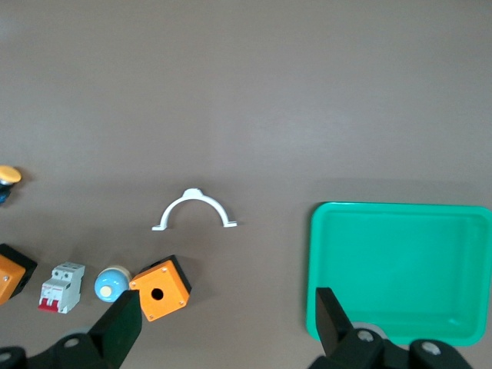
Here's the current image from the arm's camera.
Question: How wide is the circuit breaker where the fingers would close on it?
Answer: To fit around the circuit breaker, the fingers should spread 6.8 centimetres.

